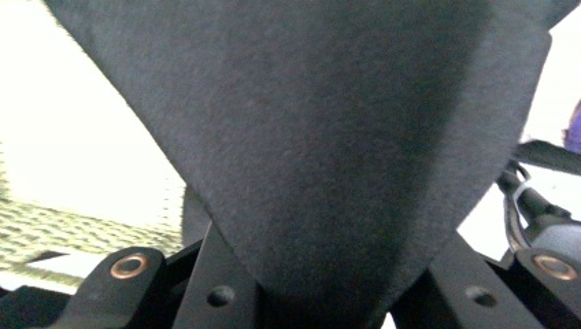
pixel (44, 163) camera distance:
35.7 centimeters.
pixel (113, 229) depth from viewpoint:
36.9 centimeters.
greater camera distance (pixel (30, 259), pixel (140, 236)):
Pixel (140, 236).
